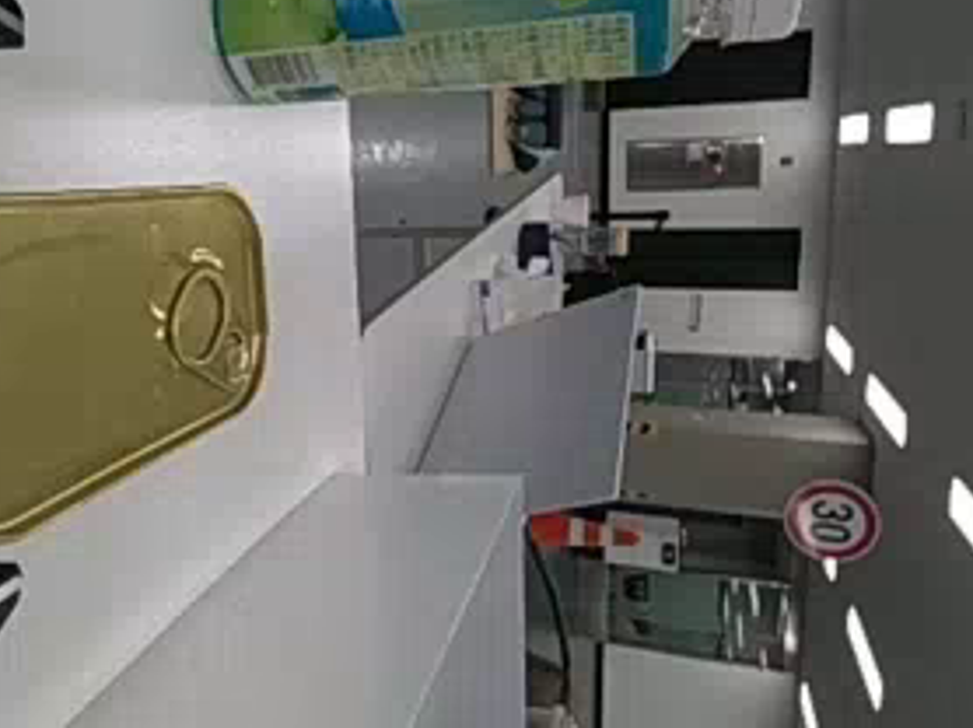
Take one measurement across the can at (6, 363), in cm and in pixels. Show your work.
Actual span: about 5.6 cm
Edges: (0, 196), (14, 535)
Span in the image = sqrt((14 - 0)^2 + (535 - 196)^2) = 339 px
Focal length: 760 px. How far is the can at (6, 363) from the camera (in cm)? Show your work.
Distance = focal length * actual span / span in the image = 760 * 5.6 / 339 = 12.6 cm
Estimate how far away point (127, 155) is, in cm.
22.1
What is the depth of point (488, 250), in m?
1.119
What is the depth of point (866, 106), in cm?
775.6
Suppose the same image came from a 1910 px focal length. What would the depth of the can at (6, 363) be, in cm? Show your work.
Distance = focal length * actual span / span in the image = 1910 * 5.6 / 339 = 31.6 cm
